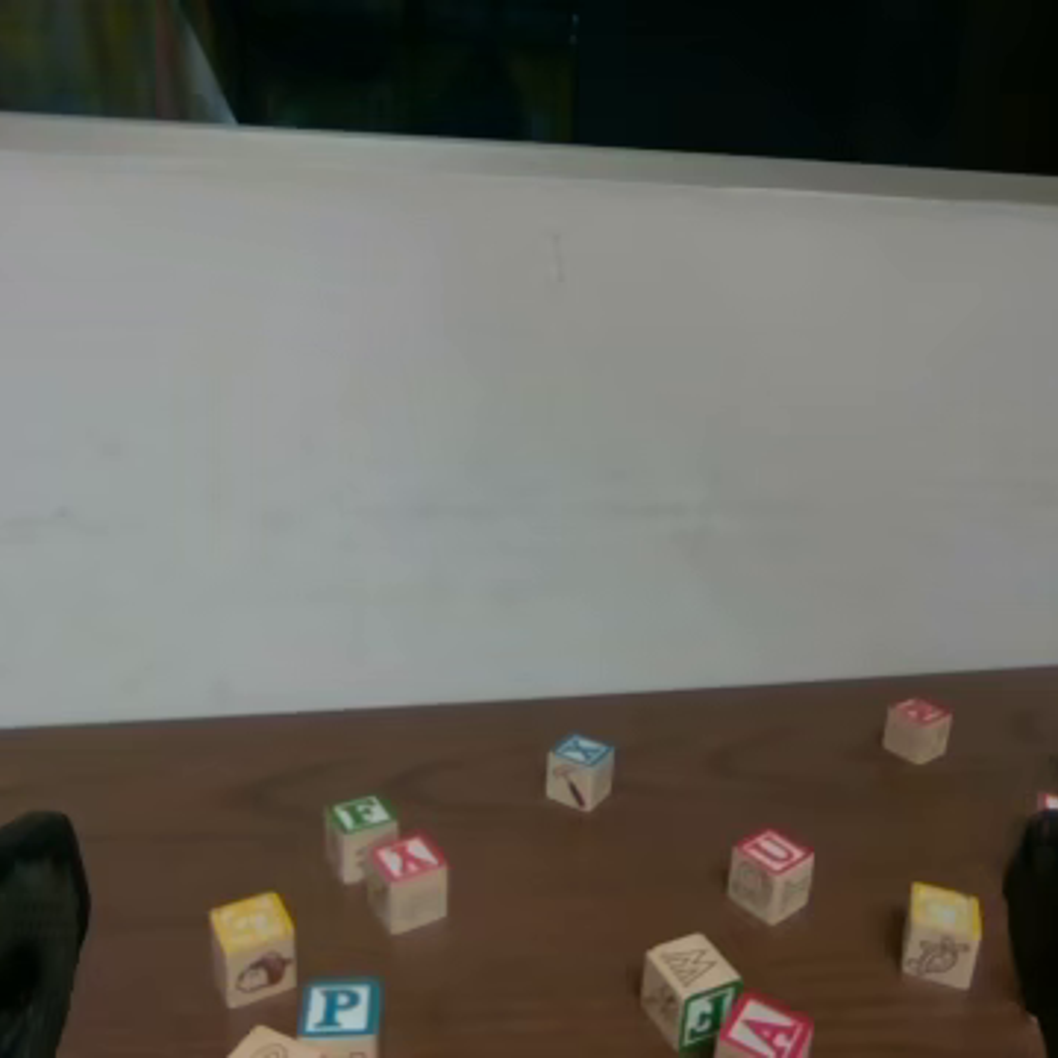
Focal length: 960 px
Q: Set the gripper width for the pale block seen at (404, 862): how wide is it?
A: 38mm
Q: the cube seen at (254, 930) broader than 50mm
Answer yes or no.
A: no
